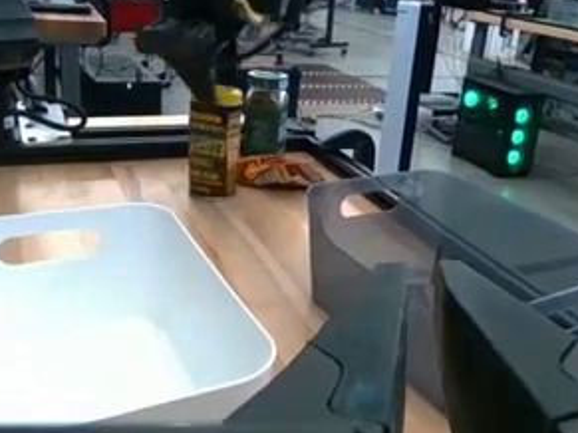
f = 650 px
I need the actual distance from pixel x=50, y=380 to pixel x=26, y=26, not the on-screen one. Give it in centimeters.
41.4cm

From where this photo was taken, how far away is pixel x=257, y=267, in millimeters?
519mm

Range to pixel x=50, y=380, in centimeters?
37.3cm

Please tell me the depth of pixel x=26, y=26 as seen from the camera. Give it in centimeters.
65.1cm

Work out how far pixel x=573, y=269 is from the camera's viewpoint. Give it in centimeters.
42.2cm

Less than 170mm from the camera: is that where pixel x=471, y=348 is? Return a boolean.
true

